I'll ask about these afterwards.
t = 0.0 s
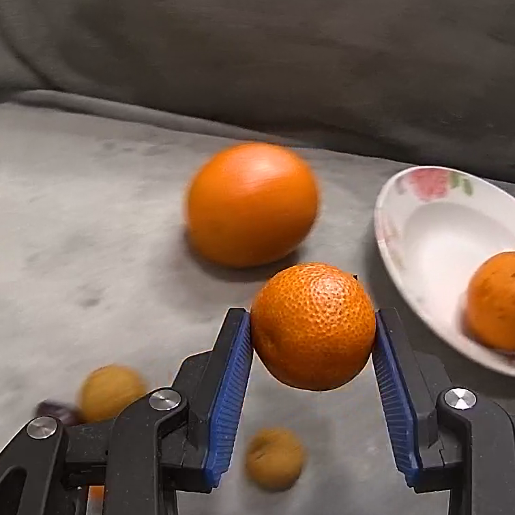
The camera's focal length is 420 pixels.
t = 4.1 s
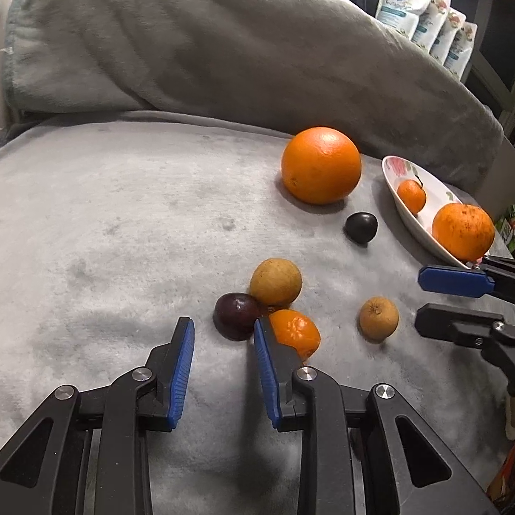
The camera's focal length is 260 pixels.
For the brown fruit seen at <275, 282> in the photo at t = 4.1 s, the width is 2.7 cm.
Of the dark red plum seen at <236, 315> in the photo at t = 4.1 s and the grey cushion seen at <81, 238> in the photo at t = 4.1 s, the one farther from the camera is the grey cushion.
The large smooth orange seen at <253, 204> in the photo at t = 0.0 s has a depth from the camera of 20.0 cm.
